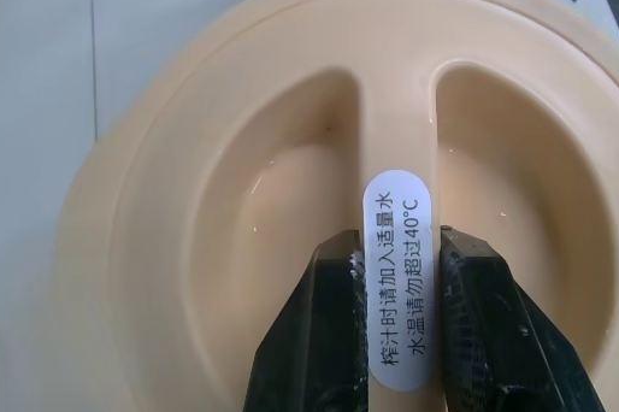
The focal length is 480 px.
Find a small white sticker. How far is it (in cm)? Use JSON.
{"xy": [395, 201], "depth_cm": 9.4}
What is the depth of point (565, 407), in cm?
5.9
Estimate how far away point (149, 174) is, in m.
0.104
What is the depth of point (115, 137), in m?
0.108
